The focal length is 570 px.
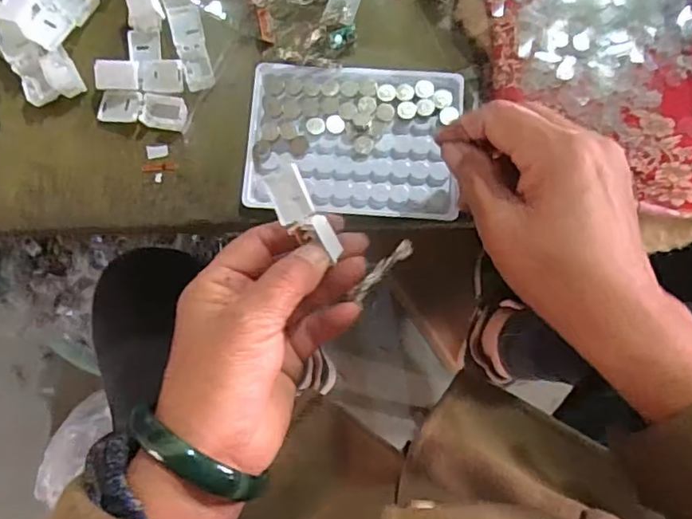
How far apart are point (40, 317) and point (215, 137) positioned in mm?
520

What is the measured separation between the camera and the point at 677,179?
328mm

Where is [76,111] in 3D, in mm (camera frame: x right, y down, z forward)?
(-169, -93, 359)

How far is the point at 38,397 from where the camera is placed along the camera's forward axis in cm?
101.8

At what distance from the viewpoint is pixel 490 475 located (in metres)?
0.368

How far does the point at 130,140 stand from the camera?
35.6 centimetres

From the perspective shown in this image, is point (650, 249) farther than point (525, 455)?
No

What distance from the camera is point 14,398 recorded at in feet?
3.361

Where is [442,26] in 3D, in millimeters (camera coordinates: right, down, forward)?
(61, -147, 360)

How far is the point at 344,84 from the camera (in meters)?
0.351

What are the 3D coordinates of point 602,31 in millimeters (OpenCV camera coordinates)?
(154, -137, 342)

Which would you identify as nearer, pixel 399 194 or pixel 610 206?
pixel 610 206

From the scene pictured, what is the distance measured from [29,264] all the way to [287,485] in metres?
0.511

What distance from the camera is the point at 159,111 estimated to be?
1.180 ft

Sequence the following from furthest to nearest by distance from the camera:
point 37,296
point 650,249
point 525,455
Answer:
1. point 37,296
2. point 525,455
3. point 650,249

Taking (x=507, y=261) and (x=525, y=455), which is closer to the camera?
(x=507, y=261)

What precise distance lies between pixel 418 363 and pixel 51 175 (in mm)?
760

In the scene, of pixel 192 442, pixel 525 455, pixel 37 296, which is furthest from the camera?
pixel 37 296

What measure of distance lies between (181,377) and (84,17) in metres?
0.245

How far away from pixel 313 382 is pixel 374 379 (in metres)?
0.242

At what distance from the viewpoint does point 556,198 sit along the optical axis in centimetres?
24.4

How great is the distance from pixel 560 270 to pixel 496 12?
184 millimetres

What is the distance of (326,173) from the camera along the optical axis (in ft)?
1.138
